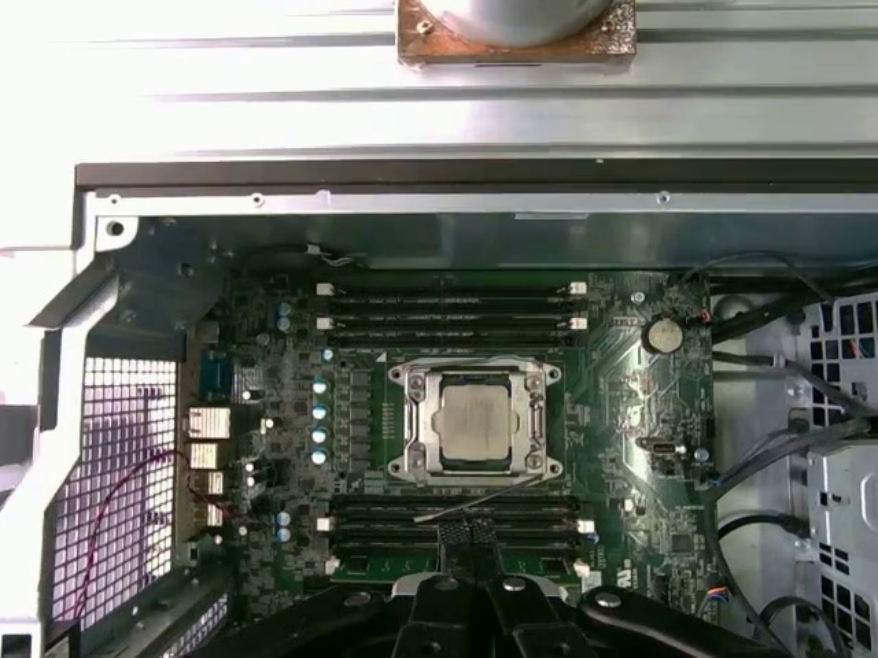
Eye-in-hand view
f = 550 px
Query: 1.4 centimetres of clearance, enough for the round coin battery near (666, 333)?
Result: no
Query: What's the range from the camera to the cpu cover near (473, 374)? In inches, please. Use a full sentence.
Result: The cpu cover near (473, 374) lies at roughly 12.7 inches from the camera.
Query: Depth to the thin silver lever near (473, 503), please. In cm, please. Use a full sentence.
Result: The estimated depth of the thin silver lever near (473, 503) from the camera is 31.8 centimetres.
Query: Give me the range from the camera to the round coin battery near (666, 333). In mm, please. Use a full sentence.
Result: The range from the camera to the round coin battery near (666, 333) is 321 millimetres.
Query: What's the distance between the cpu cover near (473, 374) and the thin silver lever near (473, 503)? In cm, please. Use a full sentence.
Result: Measured point to point, the cpu cover near (473, 374) and the thin silver lever near (473, 503) are 7.5 centimetres apart.
